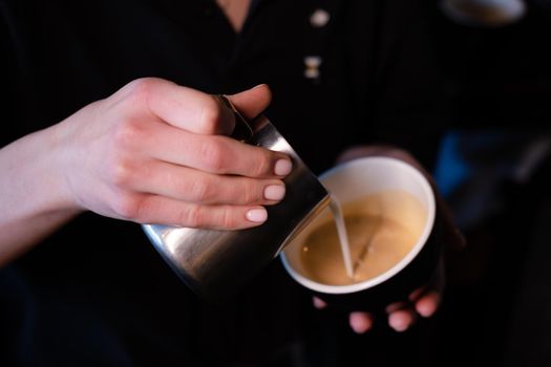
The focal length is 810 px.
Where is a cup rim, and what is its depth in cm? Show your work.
Location: (397, 265)
Opposite edges: (323, 293), (423, 175)
Size in the image = sqrt((423 - 323)**2 + (293 - 175)**2) = 155 px
True size ~ 9.5 cm
Depth = focal length * true size / size in the image = 810 * 9.5 / 155 = 49.6 cm
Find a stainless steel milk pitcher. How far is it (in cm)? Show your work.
Location: (248, 245)
Opposite edges: (187, 283), (300, 159)
Size in the image = sqrt((300 - 187)**2 + (283 - 159)**2) = 168 px
True size ~ 9.5 cm
Depth = focal length * true size / size in the image = 810 * 9.5 / 168 = 45.8 cm
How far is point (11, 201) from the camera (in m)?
0.482
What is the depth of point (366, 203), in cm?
59.9
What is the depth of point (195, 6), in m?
0.574
